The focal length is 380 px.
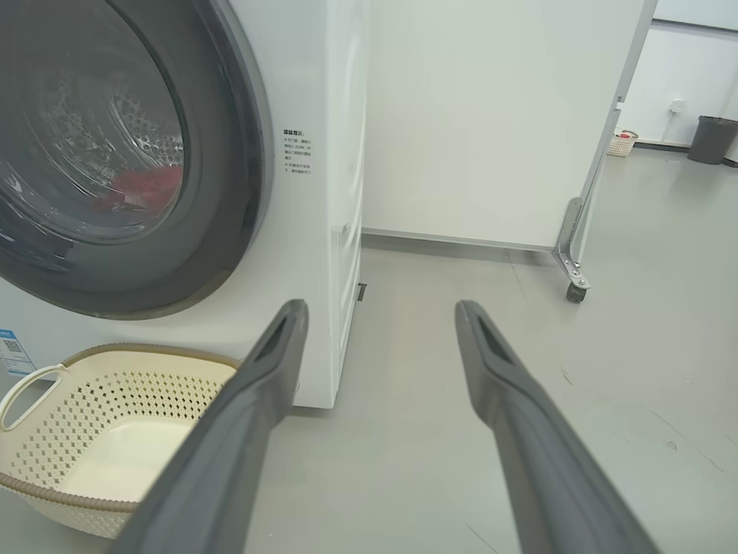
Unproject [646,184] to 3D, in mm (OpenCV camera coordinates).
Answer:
(1450, -486, 2002)

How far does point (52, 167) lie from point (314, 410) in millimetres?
514

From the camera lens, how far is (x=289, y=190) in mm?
420

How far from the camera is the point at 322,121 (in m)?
0.384

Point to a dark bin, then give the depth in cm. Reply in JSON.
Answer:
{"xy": [713, 138], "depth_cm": 237.2}

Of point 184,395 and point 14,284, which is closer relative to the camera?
point 14,284

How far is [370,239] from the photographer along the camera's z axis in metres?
1.206

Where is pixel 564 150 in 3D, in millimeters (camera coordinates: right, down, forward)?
(474, -308, 942)

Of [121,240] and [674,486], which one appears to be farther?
[674,486]

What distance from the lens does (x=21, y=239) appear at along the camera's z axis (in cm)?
44.5

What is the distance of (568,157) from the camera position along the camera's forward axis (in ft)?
3.112

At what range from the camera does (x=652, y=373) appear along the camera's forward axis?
2.562 ft

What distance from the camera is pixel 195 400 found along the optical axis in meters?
0.569

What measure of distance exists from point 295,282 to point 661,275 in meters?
1.199

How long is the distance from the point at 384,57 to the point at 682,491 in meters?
0.987

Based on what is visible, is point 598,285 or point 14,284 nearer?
point 14,284

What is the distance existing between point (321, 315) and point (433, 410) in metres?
0.298

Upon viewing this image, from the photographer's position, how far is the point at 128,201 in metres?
0.521
